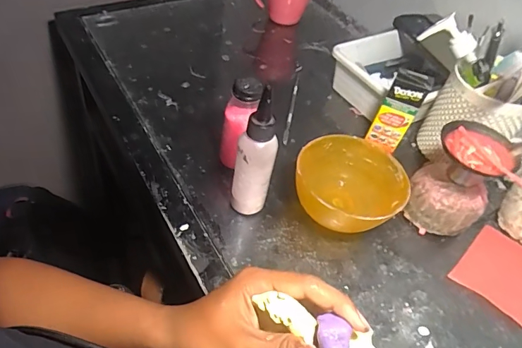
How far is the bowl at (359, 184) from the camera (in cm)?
43.3
